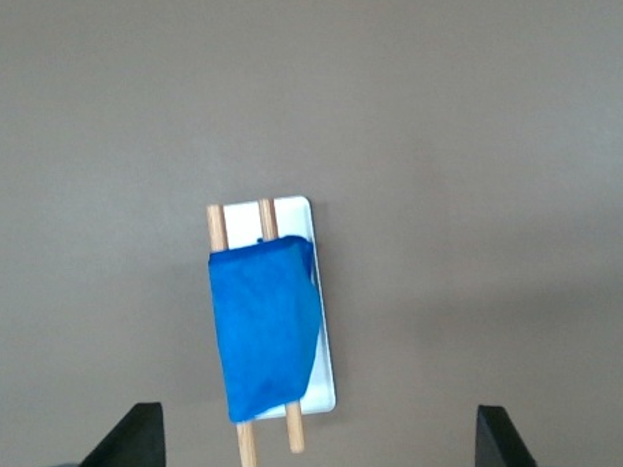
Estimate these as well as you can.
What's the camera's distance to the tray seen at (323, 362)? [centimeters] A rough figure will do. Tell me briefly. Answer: Approximately 59 cm.
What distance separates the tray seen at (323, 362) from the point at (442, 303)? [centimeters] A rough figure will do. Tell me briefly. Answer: 15 cm
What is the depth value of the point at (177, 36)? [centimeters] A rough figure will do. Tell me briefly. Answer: The camera is 60 cm from the point at (177, 36).
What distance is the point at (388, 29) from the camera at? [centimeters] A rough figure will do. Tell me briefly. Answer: Estimated at 58 cm.
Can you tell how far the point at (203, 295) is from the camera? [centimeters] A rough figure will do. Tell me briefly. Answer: Around 61 cm.
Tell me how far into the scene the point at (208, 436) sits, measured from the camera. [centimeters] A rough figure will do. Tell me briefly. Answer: It's about 61 cm away.
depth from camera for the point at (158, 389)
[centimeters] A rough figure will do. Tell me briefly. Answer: Around 62 cm.
